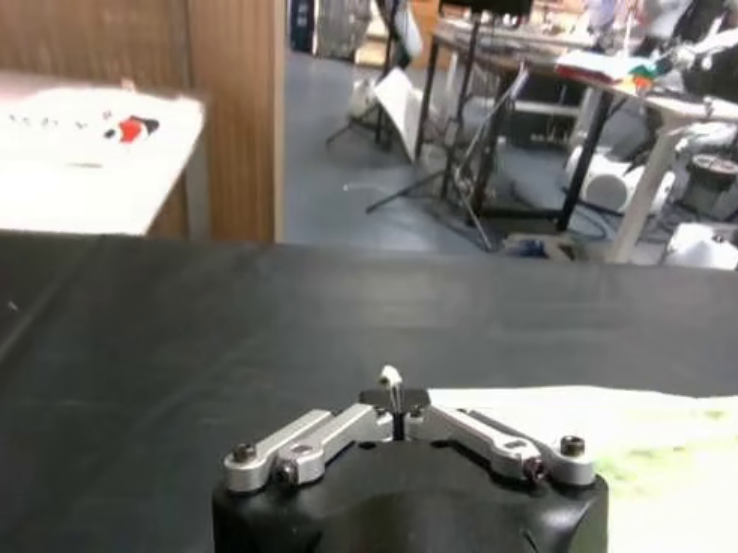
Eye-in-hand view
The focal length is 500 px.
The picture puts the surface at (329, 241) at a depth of 214.5 centimeters.
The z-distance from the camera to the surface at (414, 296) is 43.2 centimeters.
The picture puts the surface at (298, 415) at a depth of 31.0 centimeters.
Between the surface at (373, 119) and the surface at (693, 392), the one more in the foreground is the surface at (693, 392).
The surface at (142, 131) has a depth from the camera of 67.2 centimeters.
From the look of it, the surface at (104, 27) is 103.7 centimeters from the camera.
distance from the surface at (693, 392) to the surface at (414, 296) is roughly 22.9 centimeters
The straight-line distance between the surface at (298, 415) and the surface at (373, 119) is 349.1 centimeters.
